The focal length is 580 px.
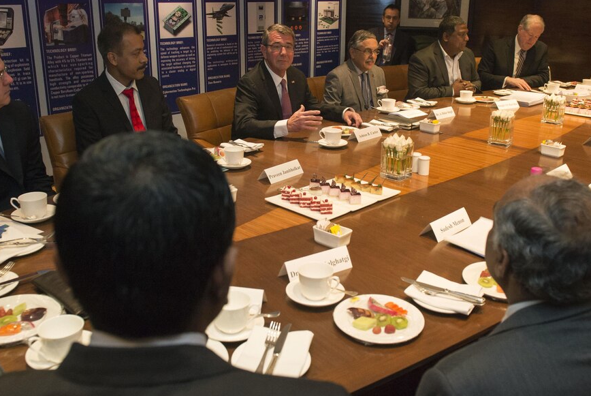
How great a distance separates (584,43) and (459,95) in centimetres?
352

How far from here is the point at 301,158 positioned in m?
3.16

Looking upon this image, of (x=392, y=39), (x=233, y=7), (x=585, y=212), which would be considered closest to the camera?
(x=585, y=212)

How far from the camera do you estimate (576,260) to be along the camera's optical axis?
1.13 m

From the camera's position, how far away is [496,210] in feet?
4.24

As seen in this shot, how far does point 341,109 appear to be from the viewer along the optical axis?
4.08 m

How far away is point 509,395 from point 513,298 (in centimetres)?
23

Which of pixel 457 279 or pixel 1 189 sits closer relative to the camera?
pixel 457 279

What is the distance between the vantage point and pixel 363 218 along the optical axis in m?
2.32

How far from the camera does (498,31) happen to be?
7.43 m

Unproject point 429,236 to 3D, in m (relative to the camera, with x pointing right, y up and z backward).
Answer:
(0.49, -0.14, -2.16)

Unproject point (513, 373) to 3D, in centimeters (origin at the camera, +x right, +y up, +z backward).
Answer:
(41, -33, -109)

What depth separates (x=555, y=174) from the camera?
2786 millimetres

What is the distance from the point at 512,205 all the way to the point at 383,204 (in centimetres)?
127

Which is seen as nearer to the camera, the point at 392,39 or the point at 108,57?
the point at 108,57

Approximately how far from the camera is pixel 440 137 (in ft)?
12.1

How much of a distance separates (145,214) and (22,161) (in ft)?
8.67

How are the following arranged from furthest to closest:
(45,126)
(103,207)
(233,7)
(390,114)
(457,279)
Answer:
(233,7) → (390,114) → (45,126) → (457,279) → (103,207)

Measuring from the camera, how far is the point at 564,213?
1147mm

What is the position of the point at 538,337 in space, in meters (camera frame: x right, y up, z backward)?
(0.47, -0.27, -1.14)

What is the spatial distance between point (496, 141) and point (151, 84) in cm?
222

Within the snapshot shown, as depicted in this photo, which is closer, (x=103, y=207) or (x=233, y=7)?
(x=103, y=207)

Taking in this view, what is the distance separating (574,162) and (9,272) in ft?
9.18
